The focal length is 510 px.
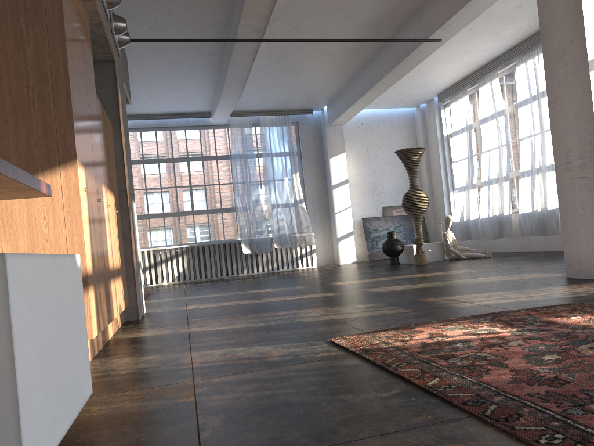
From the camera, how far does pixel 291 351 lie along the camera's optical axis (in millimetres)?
2963

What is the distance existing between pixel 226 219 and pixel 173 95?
3.22m

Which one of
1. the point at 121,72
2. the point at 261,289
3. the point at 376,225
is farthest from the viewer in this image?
the point at 376,225

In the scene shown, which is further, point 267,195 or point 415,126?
point 415,126

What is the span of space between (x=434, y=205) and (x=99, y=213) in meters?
10.9

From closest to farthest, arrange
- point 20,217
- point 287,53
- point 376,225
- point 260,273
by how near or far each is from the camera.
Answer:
point 20,217, point 287,53, point 260,273, point 376,225

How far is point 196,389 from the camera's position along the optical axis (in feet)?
7.66

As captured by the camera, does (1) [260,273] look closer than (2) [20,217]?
No

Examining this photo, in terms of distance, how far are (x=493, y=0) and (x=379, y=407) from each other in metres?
6.29

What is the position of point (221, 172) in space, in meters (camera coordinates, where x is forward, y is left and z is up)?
(12.59, 2.39, 1.51)

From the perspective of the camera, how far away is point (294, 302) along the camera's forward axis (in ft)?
18.0

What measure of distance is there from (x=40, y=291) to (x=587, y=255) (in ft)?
15.8

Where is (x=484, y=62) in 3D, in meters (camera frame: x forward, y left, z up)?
(10.63, -3.43, 3.55)

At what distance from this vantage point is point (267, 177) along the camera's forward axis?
12656mm

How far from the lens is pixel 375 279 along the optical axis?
7349 millimetres

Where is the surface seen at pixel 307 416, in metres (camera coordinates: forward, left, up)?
(1.82, 0.04, -0.65)

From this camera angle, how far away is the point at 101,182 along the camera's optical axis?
13.6 feet

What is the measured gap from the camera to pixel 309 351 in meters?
2.91

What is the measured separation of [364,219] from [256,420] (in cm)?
1171

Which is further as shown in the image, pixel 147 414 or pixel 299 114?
pixel 299 114

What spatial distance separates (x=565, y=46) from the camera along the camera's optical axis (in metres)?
4.94

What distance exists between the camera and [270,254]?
492 inches

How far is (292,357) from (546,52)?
424cm
